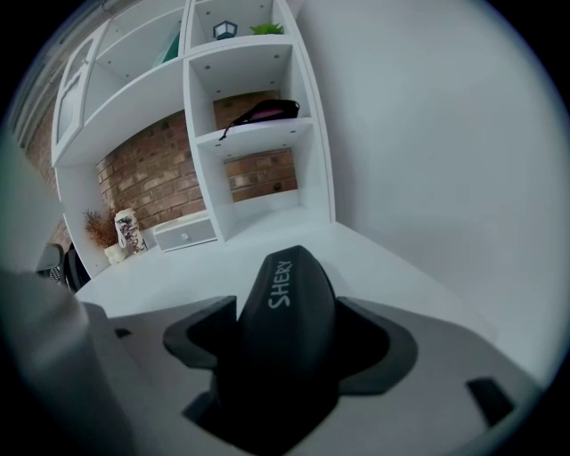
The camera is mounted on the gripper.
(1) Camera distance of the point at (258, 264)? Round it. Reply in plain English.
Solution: 9 inches or so.
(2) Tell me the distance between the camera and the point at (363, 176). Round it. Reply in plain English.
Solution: Around 15 inches.
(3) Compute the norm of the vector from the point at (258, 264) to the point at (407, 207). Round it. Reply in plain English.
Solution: Best guess: 14 inches.
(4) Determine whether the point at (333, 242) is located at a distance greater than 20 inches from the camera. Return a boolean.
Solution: false
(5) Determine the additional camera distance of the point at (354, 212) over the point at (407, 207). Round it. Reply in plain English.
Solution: The point at (354, 212) sits 8 inches further back.
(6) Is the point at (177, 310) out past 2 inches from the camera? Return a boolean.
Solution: true
